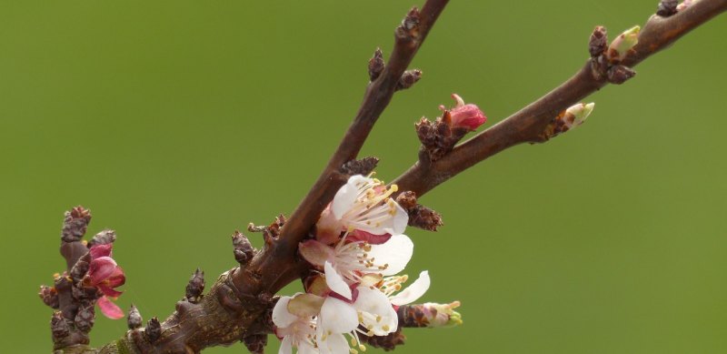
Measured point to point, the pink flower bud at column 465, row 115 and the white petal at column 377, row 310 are 4.8 centimeters apart.
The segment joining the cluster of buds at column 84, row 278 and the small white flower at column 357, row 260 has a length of 6.9 centimeters.
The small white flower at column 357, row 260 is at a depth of 31.3 centimeters.
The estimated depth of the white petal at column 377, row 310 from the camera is 30.7 centimeters.
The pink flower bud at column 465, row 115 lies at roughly 30.6 centimeters from the camera.
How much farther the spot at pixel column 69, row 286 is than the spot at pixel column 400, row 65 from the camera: 4.5 centimeters.
